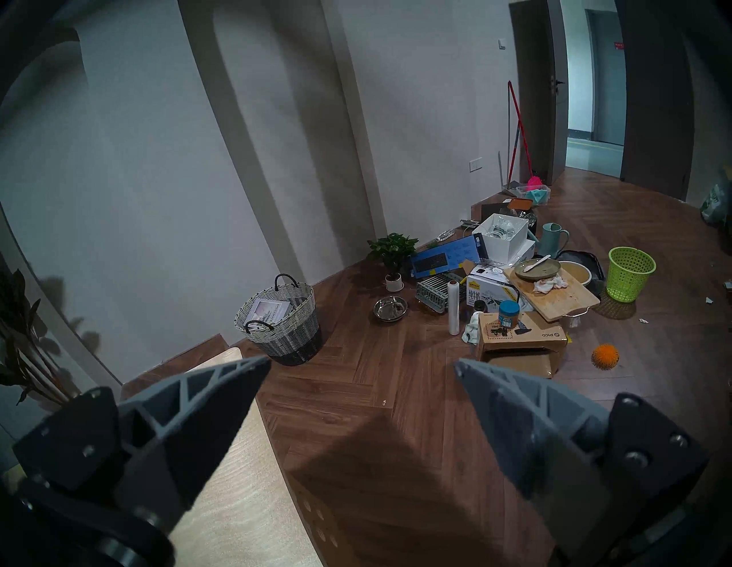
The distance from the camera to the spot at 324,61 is 1.49 m.
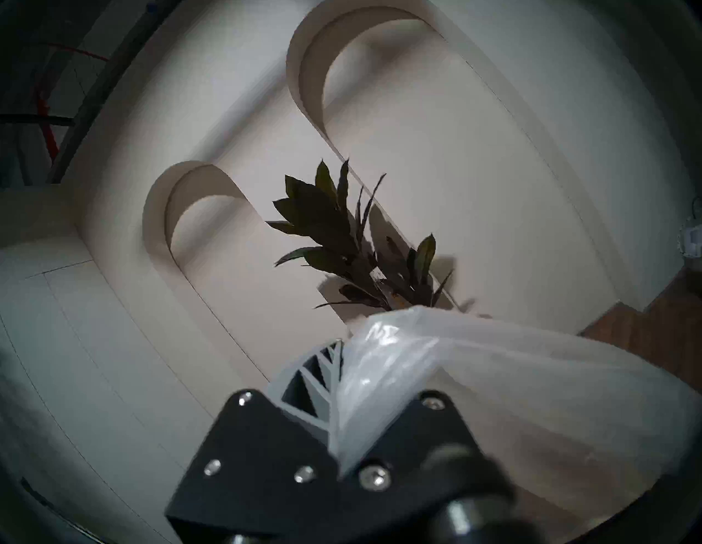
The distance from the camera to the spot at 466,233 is 1.36 m.
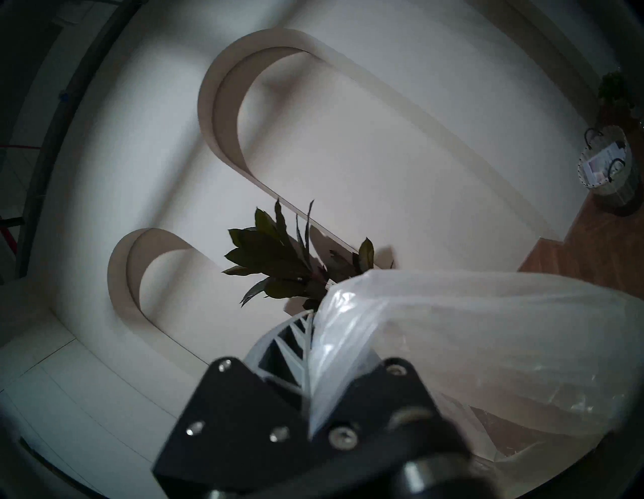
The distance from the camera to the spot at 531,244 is 1.40 m.
